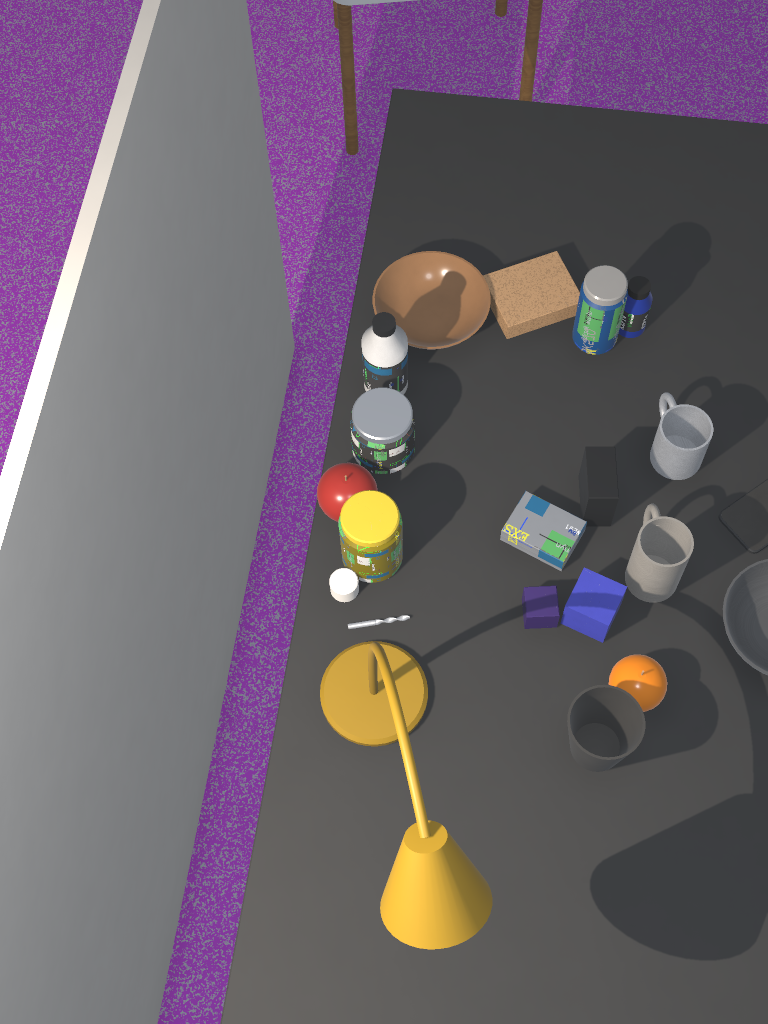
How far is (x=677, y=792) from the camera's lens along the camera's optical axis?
5.292ft

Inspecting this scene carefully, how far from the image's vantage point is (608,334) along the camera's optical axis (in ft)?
6.022

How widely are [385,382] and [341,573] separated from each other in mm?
271

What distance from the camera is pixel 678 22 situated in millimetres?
3207

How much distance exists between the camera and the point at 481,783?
1.622 meters

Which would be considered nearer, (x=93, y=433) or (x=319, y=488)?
(x=93, y=433)

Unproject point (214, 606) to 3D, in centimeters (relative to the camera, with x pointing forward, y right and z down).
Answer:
(230.9, -28.6, 15.9)

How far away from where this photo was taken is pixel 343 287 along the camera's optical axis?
113.88 inches

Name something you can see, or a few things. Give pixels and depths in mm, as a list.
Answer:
- jar (371, 535): 1636 mm
- cylinder (344, 584): 1708 mm

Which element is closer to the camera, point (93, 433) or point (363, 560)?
point (93, 433)

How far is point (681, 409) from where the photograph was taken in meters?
1.759

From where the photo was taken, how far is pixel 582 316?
1.819 m

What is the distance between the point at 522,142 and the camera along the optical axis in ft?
6.728

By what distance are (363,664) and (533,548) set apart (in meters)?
0.262

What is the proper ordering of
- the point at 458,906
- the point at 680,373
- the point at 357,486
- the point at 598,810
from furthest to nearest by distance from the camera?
the point at 680,373 → the point at 357,486 → the point at 598,810 → the point at 458,906

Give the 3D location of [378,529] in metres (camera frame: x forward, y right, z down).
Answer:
(1.639, -0.007, 0.021)

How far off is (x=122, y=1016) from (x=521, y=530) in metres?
0.937

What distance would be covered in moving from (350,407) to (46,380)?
0.584m
